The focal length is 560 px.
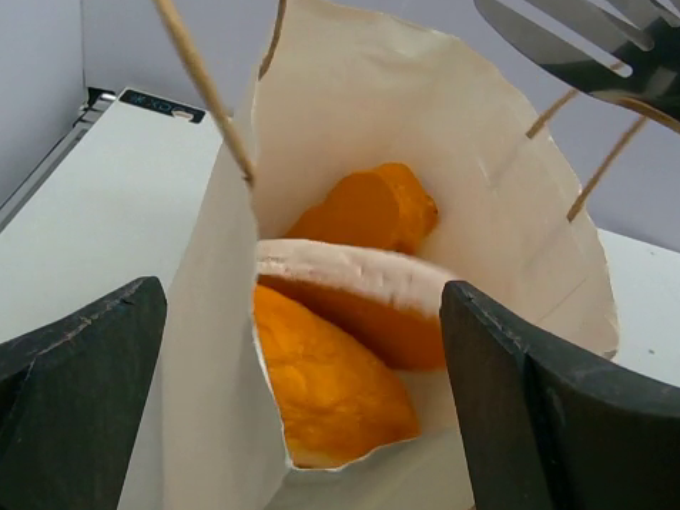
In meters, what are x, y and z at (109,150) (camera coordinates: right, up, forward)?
(-0.270, 0.122, 0.637)

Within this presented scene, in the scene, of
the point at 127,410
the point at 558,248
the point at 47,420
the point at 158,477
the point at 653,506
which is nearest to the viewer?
the point at 653,506

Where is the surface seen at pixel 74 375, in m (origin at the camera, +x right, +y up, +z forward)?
(-0.046, -0.021, 0.097)

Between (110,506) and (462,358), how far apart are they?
8.1 centimetres

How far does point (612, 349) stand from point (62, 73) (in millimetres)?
666

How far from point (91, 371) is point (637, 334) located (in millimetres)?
706

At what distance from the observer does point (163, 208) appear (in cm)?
59.7

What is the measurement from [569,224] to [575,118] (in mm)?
539

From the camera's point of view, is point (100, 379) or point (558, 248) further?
point (558, 248)

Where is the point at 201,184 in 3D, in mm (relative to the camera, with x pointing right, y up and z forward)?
(-161, 82, 642)

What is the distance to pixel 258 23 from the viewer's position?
66.5cm

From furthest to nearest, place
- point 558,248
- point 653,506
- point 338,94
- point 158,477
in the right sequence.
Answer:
1. point 158,477
2. point 338,94
3. point 558,248
4. point 653,506

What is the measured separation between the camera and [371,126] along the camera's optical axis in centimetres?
38.7

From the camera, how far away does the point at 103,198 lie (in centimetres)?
58.3

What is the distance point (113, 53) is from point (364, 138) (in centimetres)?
47.2

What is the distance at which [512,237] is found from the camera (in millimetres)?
282

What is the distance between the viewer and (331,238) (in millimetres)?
393

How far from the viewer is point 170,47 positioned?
695 mm

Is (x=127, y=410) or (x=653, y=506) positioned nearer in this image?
(x=653, y=506)

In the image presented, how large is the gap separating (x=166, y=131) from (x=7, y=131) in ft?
0.61

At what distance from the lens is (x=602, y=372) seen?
0.282 feet

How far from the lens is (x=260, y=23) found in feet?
2.18

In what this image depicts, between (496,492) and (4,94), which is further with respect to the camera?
(4,94)
